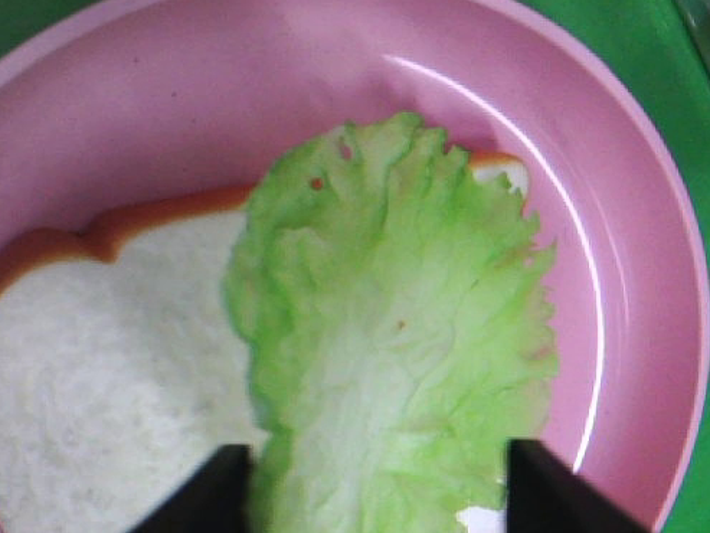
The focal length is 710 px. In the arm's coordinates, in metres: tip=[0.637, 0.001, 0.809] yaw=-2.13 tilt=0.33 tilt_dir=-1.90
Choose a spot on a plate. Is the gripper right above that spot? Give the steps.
Plate: at (153, 95)
Spot straight below the gripper: (291, 361)
Gap right in the picture ≈ -0.029 m
Gap up in the picture ≈ 0.063 m
Picture right, in the arm's axes = (cos(yaw), sin(yaw)) = (cos(-2.13), sin(-2.13)) = (-0.531, -0.848)
Picture up, in the arm's axes = (-sin(yaw), cos(yaw)) = (0.848, -0.531)
Move = gap right * picture right + gap up * picture up = -0.029 * (-0.531, -0.848) + 0.063 * (0.848, -0.531) = (0.069, -0.009) m
Target = tip + move = (0.637, 0.001) + (0.069, -0.009) = (0.706, -0.008) m
Distance to move = sqrt(0.069^2 + (-0.009)^2) = 0.070 m
Lined up (within 0.02 m)? 0.070 >= 0.02, so no
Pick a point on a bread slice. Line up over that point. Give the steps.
Bread slice: at (105, 373)
Spot straight below the gripper: (291, 361)
Gap right in the picture ≈ -0.043 m
Gap up in the picture ≈ 0.008 m
Picture right, in the arm's axes = (cos(yaw), sin(yaw)) = (cos(-2.13), sin(-2.13)) = (-0.531, -0.848)
Picture up, in the arm's axes = (-sin(yaw), cos(yaw)) = (0.848, -0.531)
Move = gap right * picture right + gap up * picture up = -0.043 * (-0.531, -0.848) + 0.008 * (0.848, -0.531) = (0.030, 0.032) m
Target = tip + move = (0.637, 0.001) + (0.030, 0.032) = (0.667, 0.033) m
Distance to move = sqrt(0.030^2 + 0.032^2) = 0.044 m
Lined up before moving (within 0.02 m)? 0.044 >= 0.02, so no
